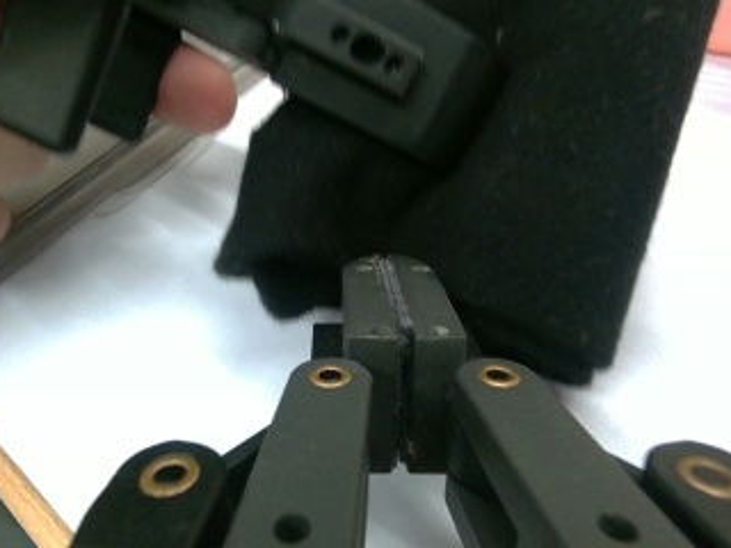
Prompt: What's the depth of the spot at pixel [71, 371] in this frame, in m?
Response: roughly 0.119 m

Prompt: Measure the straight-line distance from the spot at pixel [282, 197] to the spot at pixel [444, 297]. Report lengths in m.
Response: roughly 0.037 m

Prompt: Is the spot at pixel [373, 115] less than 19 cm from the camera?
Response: yes

